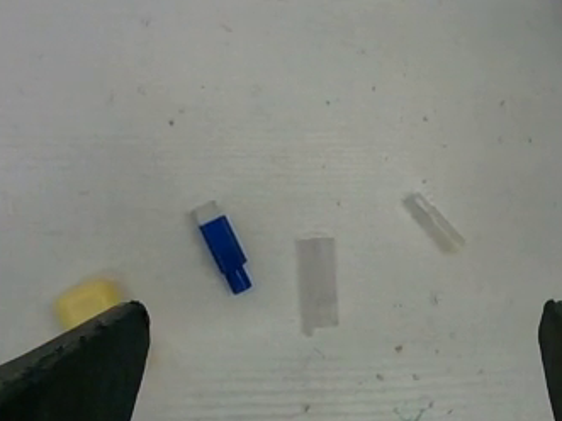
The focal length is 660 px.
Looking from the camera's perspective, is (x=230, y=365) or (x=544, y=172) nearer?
(x=230, y=365)

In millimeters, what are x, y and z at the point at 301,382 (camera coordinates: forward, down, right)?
(298, 77, 10)

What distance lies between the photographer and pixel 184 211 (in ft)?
0.966

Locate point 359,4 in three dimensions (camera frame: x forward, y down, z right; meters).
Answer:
(0.315, -0.099, 0.038)

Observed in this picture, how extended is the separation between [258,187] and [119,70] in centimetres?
7.6

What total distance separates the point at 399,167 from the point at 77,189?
14.2 cm

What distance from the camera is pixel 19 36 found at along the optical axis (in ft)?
0.944

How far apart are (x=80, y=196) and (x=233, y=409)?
111 mm

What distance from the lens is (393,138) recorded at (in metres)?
0.314

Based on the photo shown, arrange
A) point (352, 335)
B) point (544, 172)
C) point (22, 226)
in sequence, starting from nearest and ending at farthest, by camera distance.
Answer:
point (22, 226), point (352, 335), point (544, 172)

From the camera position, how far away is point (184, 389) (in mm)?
289

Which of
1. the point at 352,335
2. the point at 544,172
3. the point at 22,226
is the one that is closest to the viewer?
the point at 22,226

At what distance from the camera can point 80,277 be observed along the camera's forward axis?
28.5 cm

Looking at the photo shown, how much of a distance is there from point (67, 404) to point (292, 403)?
0.637 ft

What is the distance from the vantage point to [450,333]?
0.313 meters

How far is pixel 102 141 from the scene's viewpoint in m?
0.291

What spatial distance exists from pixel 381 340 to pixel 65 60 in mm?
183

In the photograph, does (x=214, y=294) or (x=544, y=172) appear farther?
(x=544, y=172)

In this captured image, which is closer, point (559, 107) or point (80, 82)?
point (80, 82)

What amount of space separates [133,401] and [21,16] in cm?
20.0

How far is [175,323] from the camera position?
0.291m

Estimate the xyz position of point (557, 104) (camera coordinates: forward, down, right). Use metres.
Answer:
(0.332, -0.056, 0.146)

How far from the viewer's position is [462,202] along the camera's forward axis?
1.045ft
